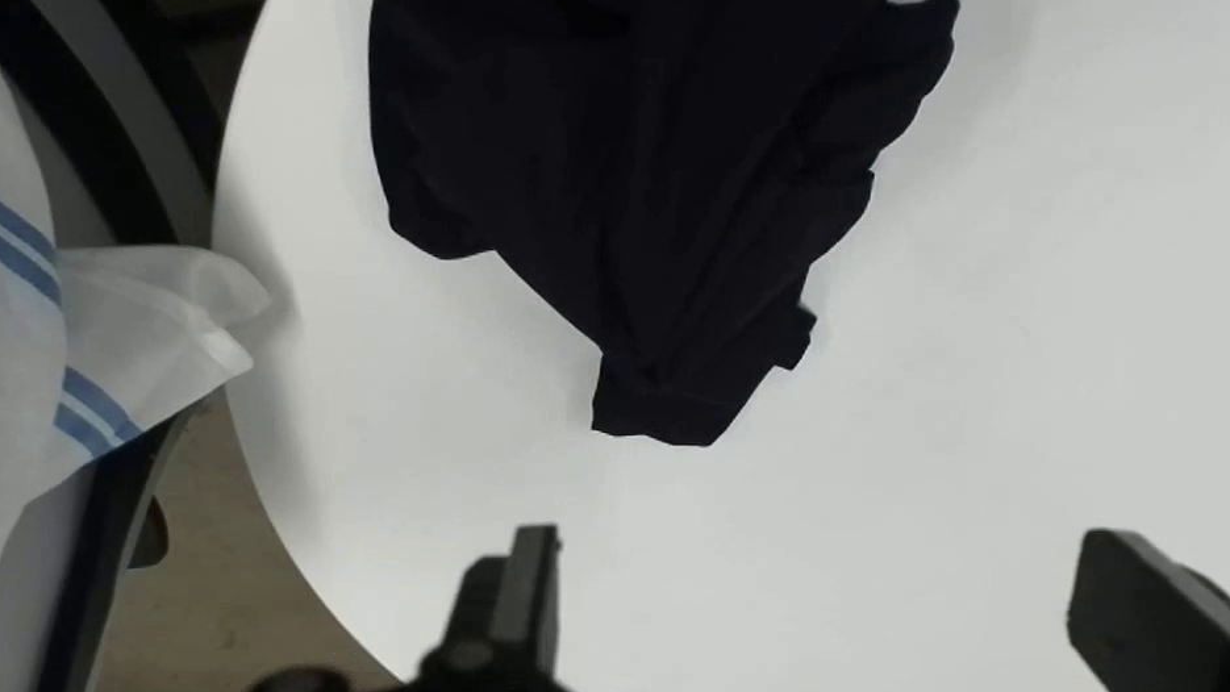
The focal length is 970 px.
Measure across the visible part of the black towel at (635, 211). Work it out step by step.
Physical span: about 25.4 cm
Edges: (391, 211), (862, 211)
Span in the image = 862 - 391 = 471 px
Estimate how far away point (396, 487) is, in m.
0.655
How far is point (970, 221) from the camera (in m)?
0.540
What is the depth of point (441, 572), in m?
0.705
